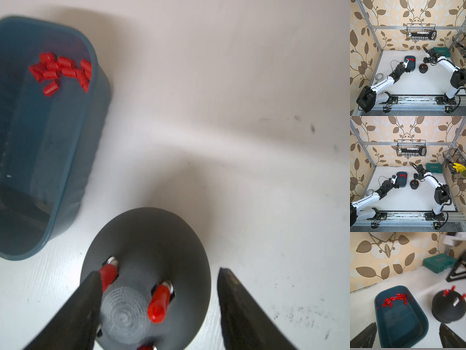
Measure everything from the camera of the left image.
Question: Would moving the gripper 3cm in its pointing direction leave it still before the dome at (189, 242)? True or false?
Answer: true

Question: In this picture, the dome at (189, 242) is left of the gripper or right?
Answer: right

